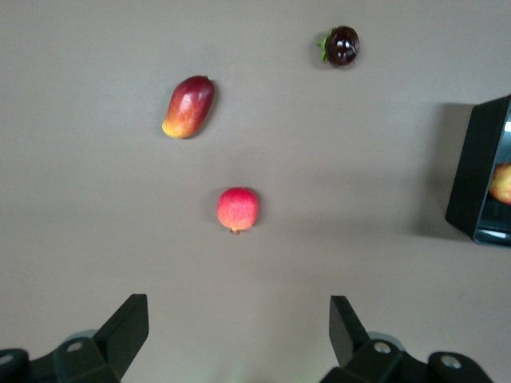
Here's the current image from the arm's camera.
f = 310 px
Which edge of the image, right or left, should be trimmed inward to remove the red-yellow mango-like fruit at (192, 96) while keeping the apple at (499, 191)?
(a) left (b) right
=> a
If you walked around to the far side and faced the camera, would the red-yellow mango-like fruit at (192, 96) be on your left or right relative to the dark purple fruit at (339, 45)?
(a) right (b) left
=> a
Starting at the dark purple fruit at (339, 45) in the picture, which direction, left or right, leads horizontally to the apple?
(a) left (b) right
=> b
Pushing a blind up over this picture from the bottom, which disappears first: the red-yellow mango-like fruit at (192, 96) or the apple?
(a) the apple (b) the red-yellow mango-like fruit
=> a
